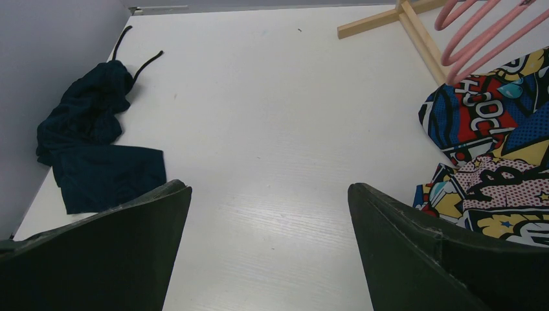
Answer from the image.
Compared with the spot at pixel (320, 108), the spot at pixel (95, 100) is farther from the lens by 9.4 centimeters.
Of the two, the spot at pixel (25, 115) and the spot at pixel (248, 257), the farther is the spot at pixel (25, 115).
The distance separating the spot at pixel (320, 108) and the spot at pixel (248, 257) is roughly 30.6 centimeters.
As the crow flies, the spot at pixel (25, 115) to the spot at pixel (389, 269) is 81.9 centimeters.
